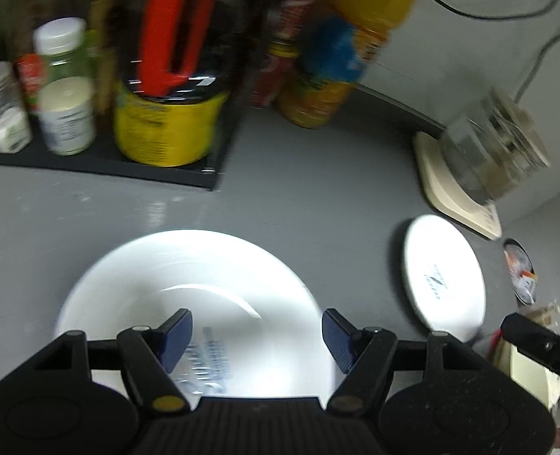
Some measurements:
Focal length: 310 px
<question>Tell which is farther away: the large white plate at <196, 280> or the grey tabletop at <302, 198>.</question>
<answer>the grey tabletop</answer>
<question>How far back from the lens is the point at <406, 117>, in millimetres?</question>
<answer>469 mm</answer>
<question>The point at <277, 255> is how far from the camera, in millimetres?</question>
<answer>297 mm</answer>
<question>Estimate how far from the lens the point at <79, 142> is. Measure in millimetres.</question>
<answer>237 mm</answer>
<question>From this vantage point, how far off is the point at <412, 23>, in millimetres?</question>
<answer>322 mm</answer>
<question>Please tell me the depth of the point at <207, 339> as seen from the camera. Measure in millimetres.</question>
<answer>232 mm</answer>
